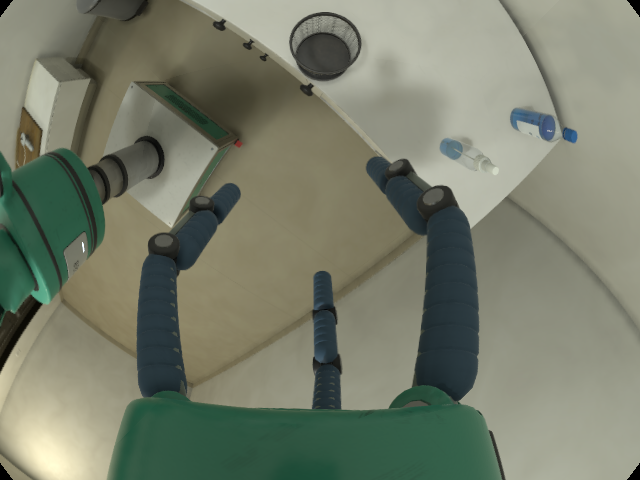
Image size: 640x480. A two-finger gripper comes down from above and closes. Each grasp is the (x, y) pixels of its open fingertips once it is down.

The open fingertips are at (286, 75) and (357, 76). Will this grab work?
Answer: No

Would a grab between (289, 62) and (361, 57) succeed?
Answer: Yes

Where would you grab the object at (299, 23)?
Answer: [[304, 75], [338, 20]]

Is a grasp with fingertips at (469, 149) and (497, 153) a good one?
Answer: No

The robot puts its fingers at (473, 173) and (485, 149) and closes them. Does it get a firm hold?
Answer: Yes

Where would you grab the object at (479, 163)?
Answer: [[476, 176], [485, 149]]

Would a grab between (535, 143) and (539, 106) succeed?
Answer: Yes

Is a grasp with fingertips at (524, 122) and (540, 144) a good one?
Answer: No

